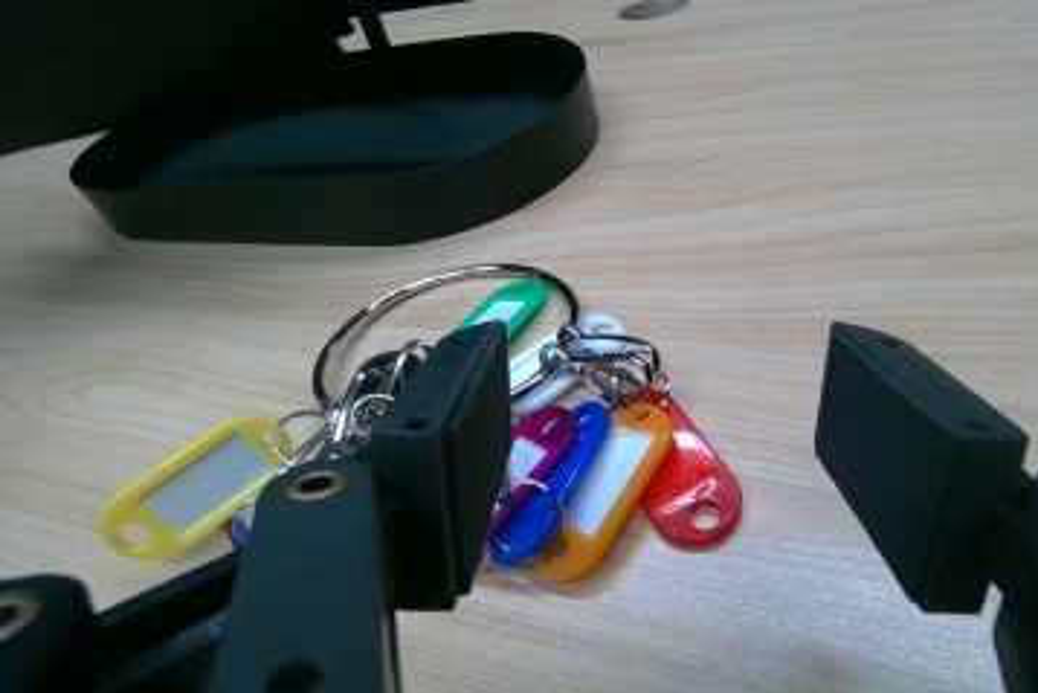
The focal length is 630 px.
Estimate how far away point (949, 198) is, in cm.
21.5
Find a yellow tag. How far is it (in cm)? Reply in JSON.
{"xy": [181, 500], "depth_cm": 15.6}
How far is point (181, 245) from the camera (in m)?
0.302
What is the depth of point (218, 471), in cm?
15.8
